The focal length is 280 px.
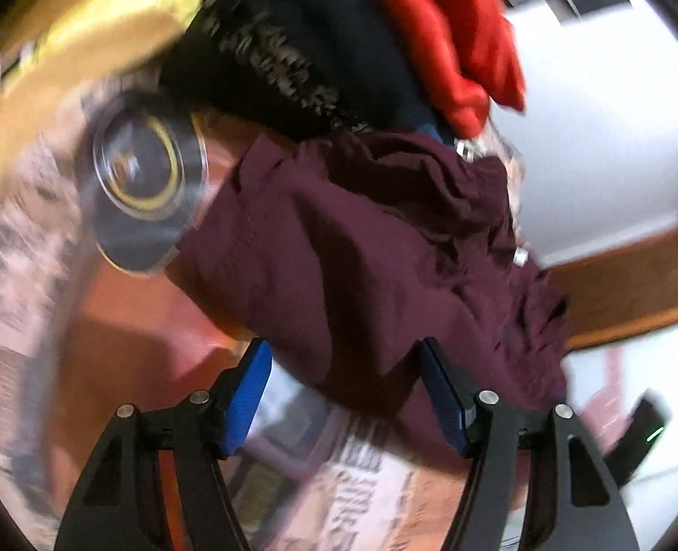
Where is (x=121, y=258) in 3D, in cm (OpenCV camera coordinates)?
(-12.8, -1.0, 12.5)

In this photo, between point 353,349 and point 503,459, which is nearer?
point 503,459

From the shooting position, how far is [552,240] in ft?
5.542

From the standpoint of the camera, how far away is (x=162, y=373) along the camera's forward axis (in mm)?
123

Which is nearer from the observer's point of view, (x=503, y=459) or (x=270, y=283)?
(x=503, y=459)

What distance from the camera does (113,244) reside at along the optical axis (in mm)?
123

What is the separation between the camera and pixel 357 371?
12.6 cm

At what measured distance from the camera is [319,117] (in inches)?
7.03

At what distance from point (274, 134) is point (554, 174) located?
1.803 meters

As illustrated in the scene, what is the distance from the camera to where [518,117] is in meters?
1.057

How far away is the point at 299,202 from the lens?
0.138m

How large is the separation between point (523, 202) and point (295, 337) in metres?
1.959

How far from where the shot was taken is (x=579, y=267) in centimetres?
156.9

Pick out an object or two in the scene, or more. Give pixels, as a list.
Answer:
- clear round plastic container (143,172)

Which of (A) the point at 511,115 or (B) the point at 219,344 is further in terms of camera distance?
(A) the point at 511,115

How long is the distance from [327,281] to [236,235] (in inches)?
2.01

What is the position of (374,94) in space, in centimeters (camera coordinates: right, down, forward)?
(2.1, -11.0, 13.9)

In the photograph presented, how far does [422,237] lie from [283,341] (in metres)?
0.112
